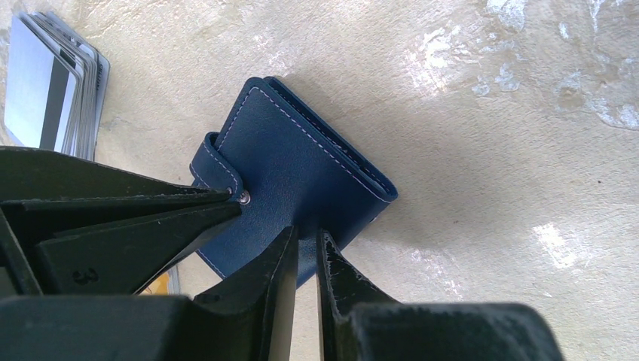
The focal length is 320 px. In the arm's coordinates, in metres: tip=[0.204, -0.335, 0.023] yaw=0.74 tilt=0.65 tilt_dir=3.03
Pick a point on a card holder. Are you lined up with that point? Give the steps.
Card holder: pixel (302, 182)
Where the gripper would land if lowered straight down: (320, 224)
Offset right in the picture: about -0.002 m
Offset up in the picture: about 0.026 m
Picture right, in the arm's axes = (cos(yaw), sin(yaw)) = (cos(0.74), sin(0.74)) = (0.738, 0.674)
Picture up, in the arm's axes = (-sin(yaw), cos(yaw)) = (-0.674, 0.738)
Move = offset right * picture right + offset up * picture up = -0.002 * (0.738, 0.674) + 0.026 * (-0.674, 0.738) = (-0.019, 0.018) m
New position = tip + move = (0.204, -0.335) + (-0.019, 0.018) = (0.185, -0.317) m
Distance to move = sqrt((-0.019)^2 + 0.018^2) = 0.026 m
Lined up (within 0.02 m)? 0.026 >= 0.02, so no
